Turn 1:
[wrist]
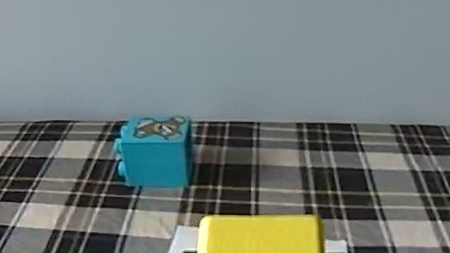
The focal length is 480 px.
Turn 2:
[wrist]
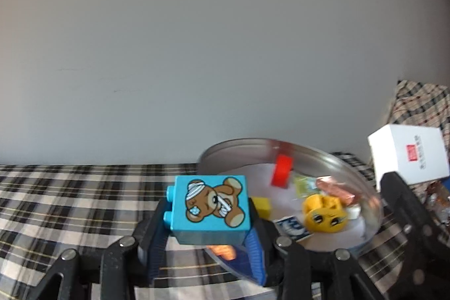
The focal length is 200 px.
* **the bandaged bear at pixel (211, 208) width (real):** 4 cm
